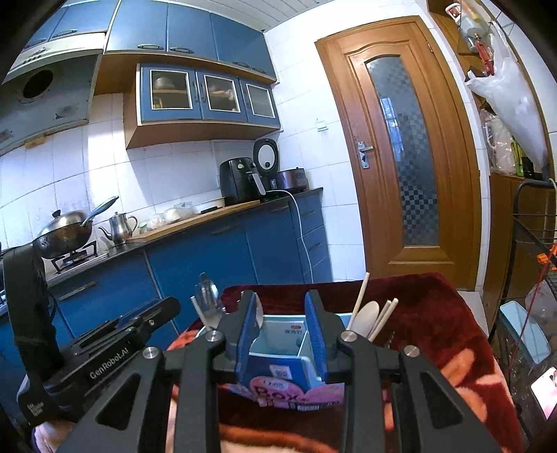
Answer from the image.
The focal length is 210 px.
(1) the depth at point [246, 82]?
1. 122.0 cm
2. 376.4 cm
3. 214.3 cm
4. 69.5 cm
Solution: 1. 122.0 cm
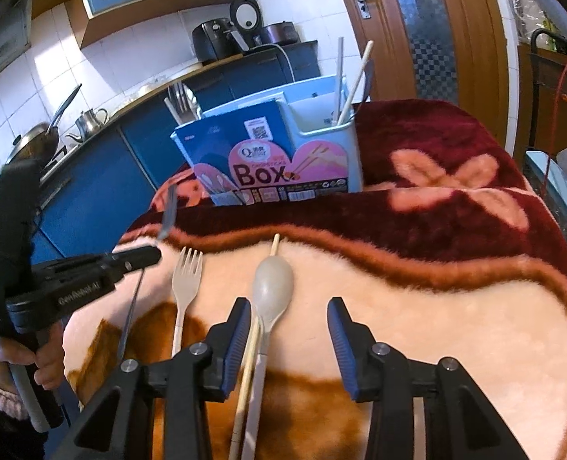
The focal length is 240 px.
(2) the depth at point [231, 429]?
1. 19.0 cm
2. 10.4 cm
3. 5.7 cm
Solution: 2. 10.4 cm
